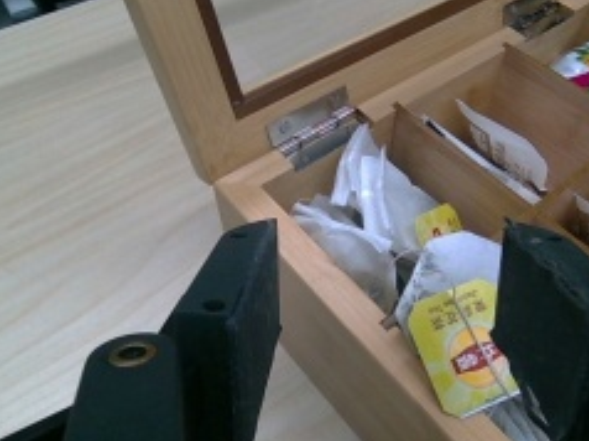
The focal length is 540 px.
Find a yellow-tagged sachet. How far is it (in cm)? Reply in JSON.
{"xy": [454, 315], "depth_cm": 14.9}
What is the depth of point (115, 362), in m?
0.067
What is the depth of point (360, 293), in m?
0.165
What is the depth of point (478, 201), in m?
0.205
